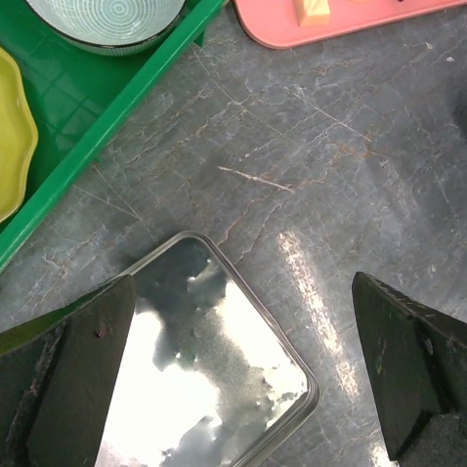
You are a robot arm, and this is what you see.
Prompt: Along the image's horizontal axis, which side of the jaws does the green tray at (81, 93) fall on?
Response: left

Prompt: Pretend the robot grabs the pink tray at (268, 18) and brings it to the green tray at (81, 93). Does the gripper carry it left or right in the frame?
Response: left

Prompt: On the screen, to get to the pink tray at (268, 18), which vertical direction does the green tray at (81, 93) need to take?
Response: up

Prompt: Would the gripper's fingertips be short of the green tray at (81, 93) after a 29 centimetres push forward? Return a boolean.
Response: false

